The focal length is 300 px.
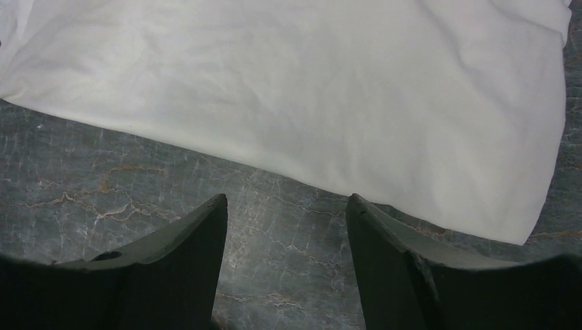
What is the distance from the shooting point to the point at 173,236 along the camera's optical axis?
9.0 cm

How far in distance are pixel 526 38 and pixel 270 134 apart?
19.1cm

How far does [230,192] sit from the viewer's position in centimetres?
24.2

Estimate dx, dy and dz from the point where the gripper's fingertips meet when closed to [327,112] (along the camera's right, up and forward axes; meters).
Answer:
(0.031, 0.058, 0.079)

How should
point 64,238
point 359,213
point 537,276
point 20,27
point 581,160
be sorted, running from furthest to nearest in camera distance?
point 20,27
point 64,238
point 581,160
point 359,213
point 537,276

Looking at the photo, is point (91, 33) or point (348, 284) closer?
point (348, 284)

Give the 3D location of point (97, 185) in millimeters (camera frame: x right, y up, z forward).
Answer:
(-181, -18, 277)

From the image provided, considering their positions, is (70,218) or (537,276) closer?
(537,276)

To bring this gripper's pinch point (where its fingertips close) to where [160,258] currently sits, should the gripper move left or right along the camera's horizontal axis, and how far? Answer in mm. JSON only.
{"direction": "left", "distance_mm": 30}

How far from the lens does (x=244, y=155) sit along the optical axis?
0.240 meters

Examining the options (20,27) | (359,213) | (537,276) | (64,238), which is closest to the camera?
(537,276)

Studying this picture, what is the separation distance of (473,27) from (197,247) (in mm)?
233

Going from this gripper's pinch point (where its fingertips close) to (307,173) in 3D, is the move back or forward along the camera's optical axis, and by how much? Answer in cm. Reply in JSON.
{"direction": "forward", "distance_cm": 7.6}

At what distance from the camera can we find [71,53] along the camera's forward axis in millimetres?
301

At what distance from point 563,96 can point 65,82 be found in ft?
1.384

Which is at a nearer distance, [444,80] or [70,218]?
[444,80]

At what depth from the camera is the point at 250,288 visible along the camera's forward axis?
23.0 centimetres

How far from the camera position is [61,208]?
28.5cm

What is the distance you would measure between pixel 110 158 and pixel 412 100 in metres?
0.268

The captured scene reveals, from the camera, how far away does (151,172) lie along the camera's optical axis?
0.263m

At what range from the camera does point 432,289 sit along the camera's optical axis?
0.200ft

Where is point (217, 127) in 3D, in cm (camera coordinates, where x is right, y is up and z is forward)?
(-6.0, 3.2, 25.0)

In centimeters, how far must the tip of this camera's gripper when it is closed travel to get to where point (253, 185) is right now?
9.2

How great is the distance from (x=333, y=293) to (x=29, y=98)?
358 mm

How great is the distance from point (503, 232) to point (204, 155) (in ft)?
0.742

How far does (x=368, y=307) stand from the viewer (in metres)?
0.111

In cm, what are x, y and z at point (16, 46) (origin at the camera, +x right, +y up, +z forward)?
(-29.6, 13.0, 32.0)
